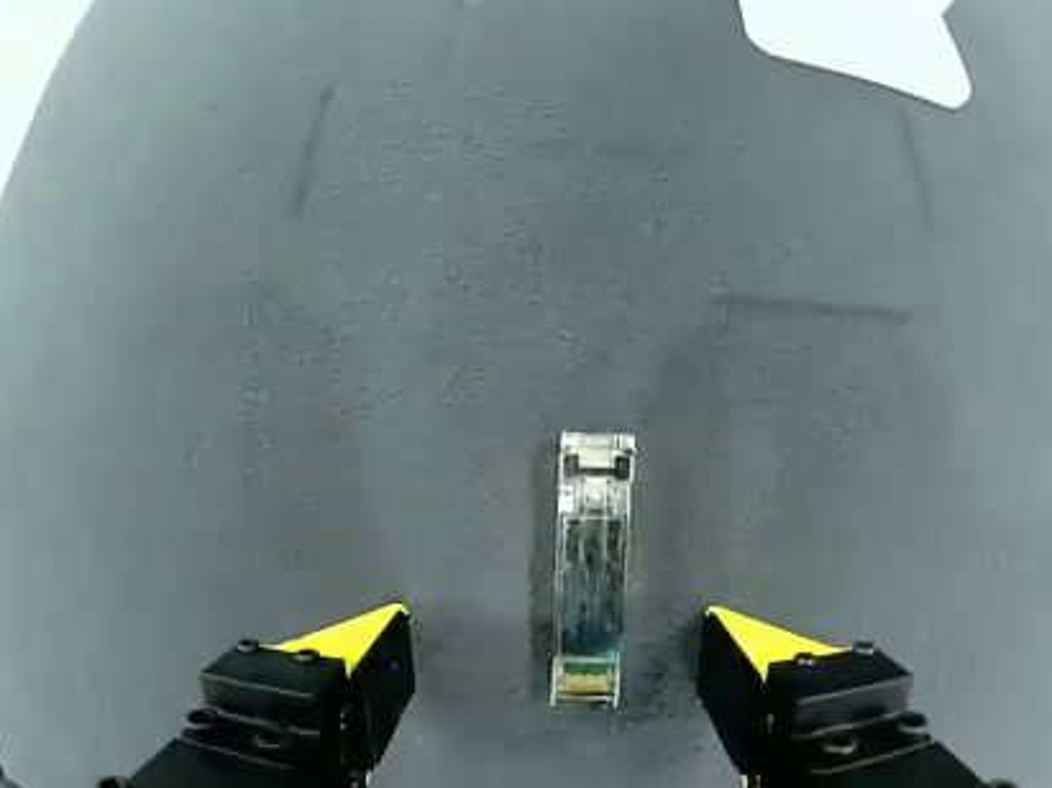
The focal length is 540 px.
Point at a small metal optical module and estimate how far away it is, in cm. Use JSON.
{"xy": [592, 571], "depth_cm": 10.6}
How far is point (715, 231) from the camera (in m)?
0.114
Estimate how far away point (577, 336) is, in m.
0.112
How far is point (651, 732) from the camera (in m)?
0.104
